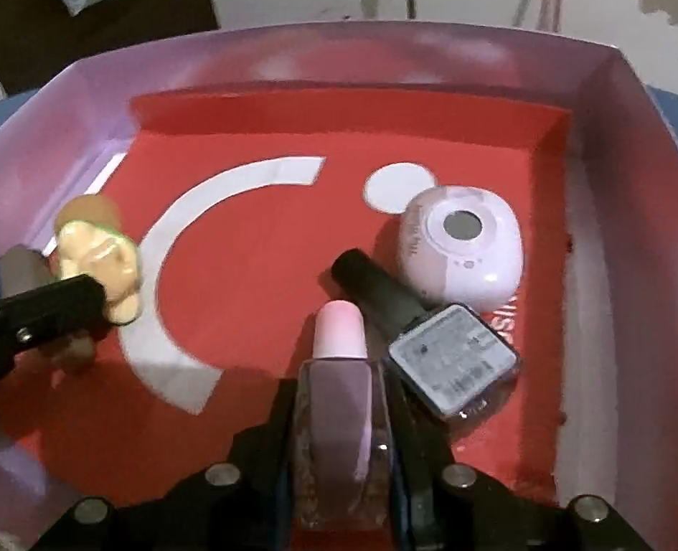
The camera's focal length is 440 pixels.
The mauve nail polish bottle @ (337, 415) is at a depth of 9.4 centimeters.
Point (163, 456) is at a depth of 13.8 centimeters.
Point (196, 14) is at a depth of 119.6 centimeters.
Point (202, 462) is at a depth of 13.6 centimeters.
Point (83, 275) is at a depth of 14.2 centimeters.
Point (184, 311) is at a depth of 17.7 centimeters.
